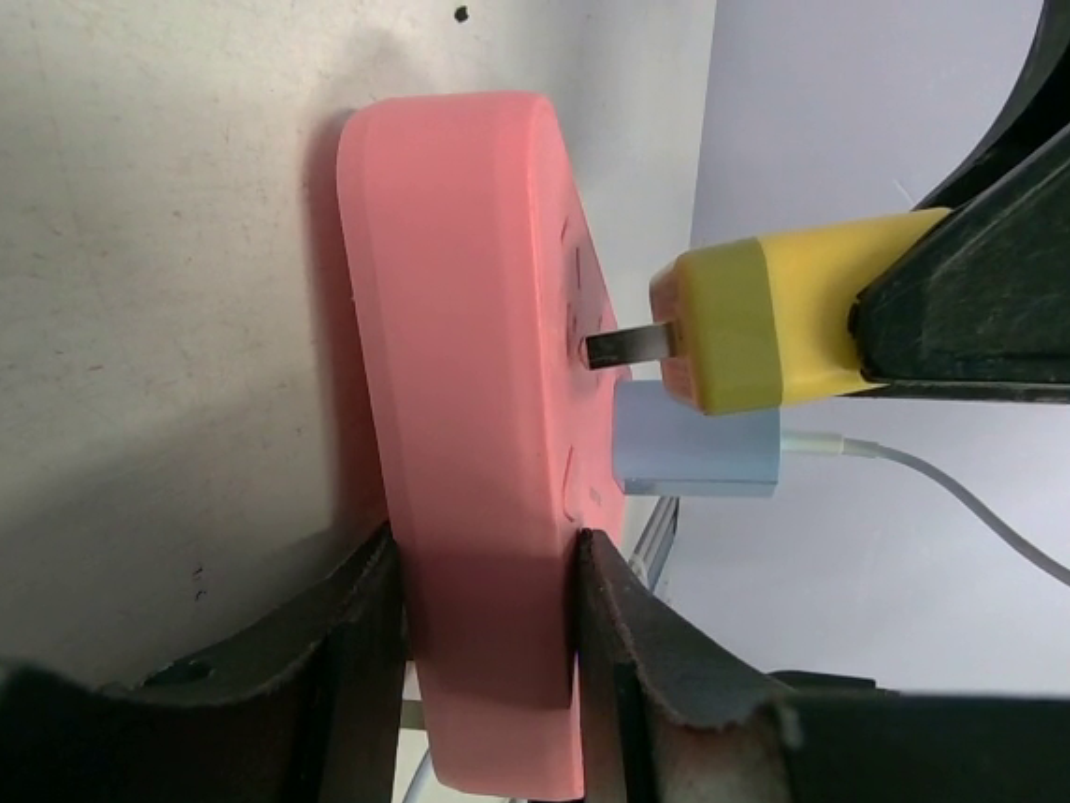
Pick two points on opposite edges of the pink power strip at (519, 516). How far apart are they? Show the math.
Real size ≈ 13.1 cm
Edges: (450, 95), (567, 801)
Apparent size = √((567 - 450)² + (801 - 95)²) = 716 px
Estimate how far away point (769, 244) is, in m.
0.115
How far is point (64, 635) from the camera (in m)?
0.086
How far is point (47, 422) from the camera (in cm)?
7.9
